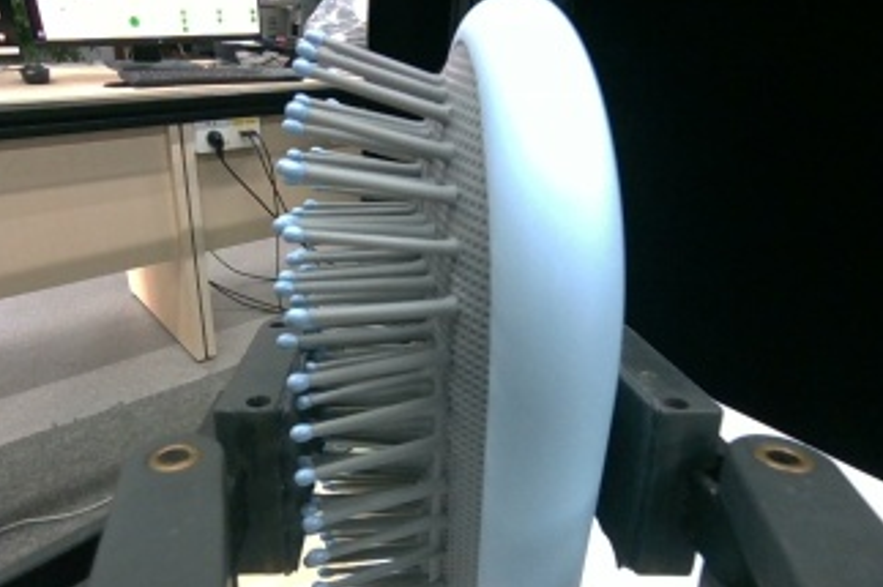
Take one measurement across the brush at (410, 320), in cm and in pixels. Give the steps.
True size ≈ 4.6 cm
Opposite edges: (287, 326), (623, 312)
Size in the image = √((623 − 287)² + (326 − 312)²) = 336 px
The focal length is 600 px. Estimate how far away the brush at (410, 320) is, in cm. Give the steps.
Distance from the camera = focal length × true size / size in the image = 600 × 4.6 / 336 = 8.2 cm
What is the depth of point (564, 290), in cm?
6.6
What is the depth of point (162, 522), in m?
0.060
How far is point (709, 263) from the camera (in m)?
0.998
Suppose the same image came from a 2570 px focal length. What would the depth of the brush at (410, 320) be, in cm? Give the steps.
Distance from the camera = focal length × true size / size in the image = 2570 × 4.6 / 336 = 35.2 cm
